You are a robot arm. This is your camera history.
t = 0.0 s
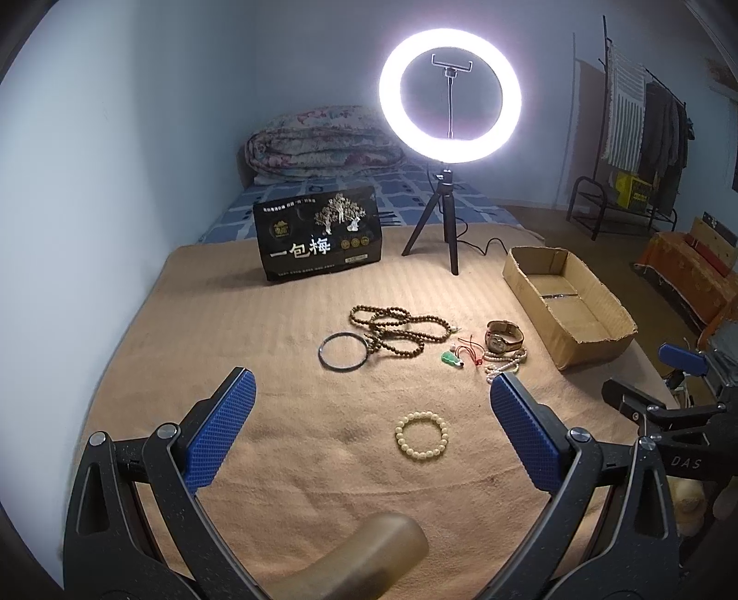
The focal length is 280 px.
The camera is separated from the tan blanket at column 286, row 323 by 44 cm.
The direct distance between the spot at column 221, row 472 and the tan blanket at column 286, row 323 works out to 25 cm.
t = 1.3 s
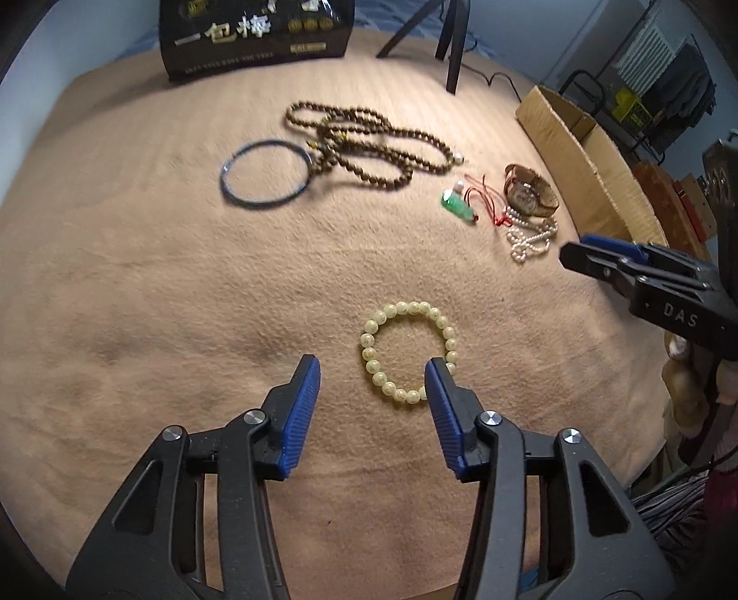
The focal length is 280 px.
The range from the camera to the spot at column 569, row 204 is 25 cm.
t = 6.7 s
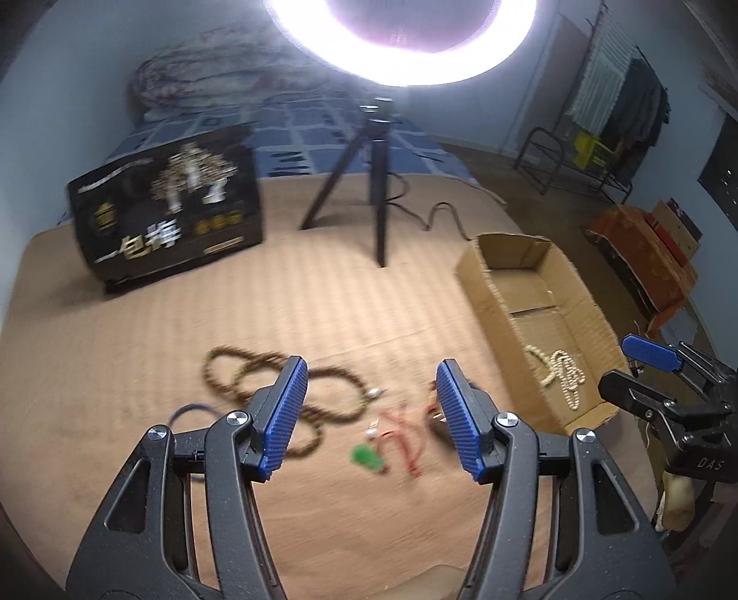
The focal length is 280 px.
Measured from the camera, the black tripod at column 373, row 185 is 32 cm away.
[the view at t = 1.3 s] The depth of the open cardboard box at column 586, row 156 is 21 cm.
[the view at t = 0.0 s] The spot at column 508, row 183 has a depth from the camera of 182 cm.
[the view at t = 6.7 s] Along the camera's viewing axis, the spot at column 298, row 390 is 10 cm out.
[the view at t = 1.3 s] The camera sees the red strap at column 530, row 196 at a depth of 22 cm.
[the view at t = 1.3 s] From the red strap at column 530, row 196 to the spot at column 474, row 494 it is 24 cm.
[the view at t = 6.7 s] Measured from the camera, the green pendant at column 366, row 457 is 21 cm away.
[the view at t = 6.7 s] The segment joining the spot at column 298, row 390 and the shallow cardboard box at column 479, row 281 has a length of 26 cm.
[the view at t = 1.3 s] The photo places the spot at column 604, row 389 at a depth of 19 cm.
